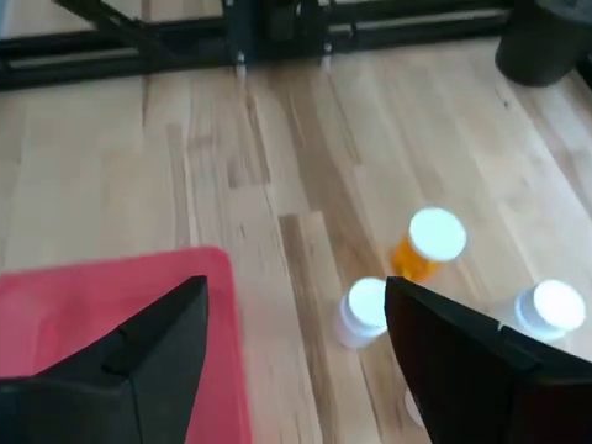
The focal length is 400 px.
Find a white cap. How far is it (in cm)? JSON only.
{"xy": [437, 232], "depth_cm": 31.8}
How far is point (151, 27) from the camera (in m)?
0.50
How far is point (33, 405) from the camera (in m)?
0.04
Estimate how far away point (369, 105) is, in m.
0.47
